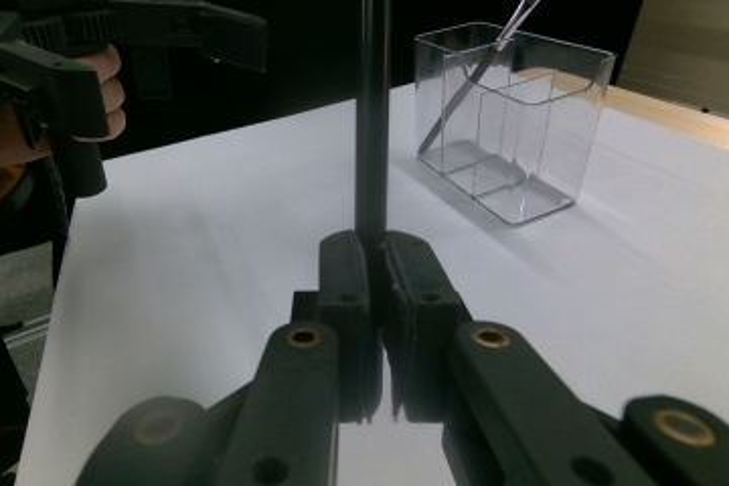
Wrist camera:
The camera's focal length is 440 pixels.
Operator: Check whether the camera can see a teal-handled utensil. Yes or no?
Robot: no
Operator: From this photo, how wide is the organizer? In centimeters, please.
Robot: The physical width of the organizer comes out to 13.0 cm.
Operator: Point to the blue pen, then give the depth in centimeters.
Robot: I don't see any blue pen in this image.
